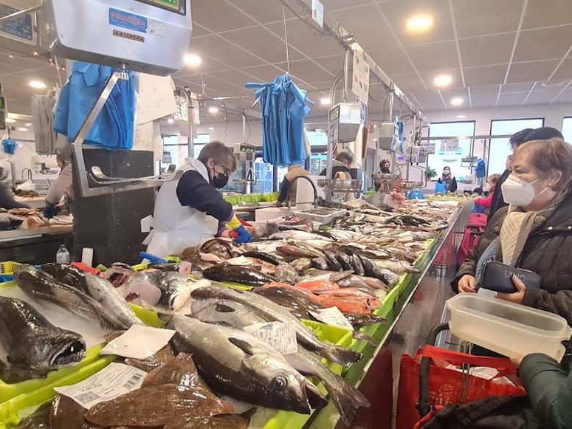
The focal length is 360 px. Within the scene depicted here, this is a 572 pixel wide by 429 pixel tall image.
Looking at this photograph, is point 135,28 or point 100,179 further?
point 100,179

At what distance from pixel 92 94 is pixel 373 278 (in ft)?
6.59

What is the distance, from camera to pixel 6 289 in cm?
150

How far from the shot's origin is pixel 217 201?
3218 mm

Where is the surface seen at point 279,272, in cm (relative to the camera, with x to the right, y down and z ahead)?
(-3, 34, 214)

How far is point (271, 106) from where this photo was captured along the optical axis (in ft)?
14.3

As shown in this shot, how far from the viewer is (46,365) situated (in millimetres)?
908

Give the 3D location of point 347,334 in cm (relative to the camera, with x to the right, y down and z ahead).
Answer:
(22, 43, 129)

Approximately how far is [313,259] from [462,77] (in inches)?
338

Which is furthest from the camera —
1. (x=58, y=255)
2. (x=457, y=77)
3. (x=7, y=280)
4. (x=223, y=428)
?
(x=457, y=77)

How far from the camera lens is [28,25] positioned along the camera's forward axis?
16.9 ft

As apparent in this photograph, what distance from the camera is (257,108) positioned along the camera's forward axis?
1382cm

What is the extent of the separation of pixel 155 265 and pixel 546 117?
47.2ft

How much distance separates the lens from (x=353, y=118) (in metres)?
4.65

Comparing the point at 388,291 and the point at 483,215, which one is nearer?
the point at 388,291

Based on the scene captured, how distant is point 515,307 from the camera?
1935 millimetres

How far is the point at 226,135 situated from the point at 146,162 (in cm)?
1463

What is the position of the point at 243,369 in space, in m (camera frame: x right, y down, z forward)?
(-0.11, 0.40, 0.94)

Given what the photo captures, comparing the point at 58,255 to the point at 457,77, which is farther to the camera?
the point at 457,77

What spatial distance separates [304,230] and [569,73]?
8.78 meters

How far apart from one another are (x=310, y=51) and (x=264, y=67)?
5.12 feet

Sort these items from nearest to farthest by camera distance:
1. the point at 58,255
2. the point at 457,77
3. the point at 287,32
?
the point at 58,255
the point at 287,32
the point at 457,77

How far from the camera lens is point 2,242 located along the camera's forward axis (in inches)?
135
